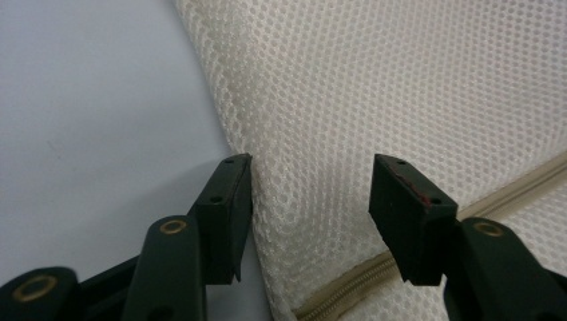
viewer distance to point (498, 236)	0.064 m.
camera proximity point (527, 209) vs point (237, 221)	Point (237, 221).
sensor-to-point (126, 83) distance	0.116 m.
